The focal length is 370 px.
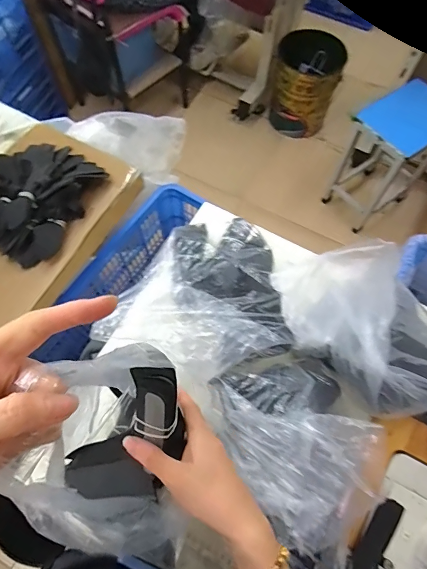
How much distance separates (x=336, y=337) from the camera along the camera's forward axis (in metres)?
0.504

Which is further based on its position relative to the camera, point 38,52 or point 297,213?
point 297,213

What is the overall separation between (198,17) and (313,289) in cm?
140.1

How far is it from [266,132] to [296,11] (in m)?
0.472

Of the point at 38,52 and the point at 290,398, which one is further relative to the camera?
the point at 38,52

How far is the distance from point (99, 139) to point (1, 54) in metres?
0.773

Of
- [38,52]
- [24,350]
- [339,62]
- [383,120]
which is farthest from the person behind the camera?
[339,62]

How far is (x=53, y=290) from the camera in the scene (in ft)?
2.052

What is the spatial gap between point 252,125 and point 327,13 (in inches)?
31.37

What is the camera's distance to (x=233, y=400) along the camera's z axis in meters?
0.455

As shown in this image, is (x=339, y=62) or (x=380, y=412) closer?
(x=380, y=412)

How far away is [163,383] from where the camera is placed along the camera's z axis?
0.335 m

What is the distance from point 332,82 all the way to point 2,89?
1.241 meters

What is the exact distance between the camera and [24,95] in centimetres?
143.7

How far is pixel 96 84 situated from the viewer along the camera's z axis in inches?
53.34

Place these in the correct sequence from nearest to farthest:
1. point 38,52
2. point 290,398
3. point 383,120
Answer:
1. point 290,398
2. point 383,120
3. point 38,52

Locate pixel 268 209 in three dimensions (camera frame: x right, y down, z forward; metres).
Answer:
(0.256, -0.350, 1.753)

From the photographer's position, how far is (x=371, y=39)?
1.873m

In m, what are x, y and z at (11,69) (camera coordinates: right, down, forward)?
(-0.717, -0.764, 1.330)

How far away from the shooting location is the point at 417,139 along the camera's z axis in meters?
1.245

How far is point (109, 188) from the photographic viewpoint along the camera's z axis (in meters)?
0.670

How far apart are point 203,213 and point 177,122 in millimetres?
367

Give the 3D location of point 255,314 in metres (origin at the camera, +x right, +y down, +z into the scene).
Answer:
(0.055, 0.041, 0.499)
